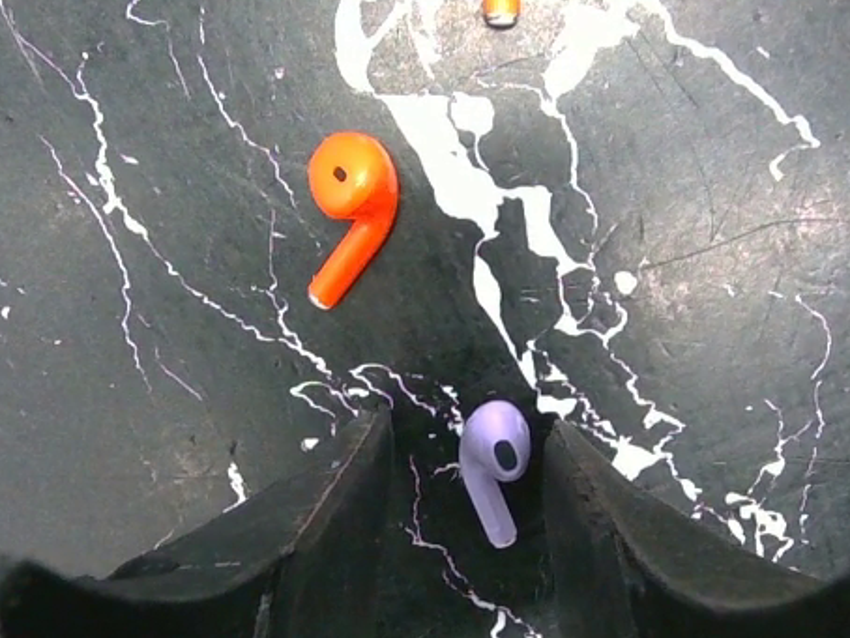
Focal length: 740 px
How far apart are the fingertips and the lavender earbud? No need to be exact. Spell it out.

One centimetre

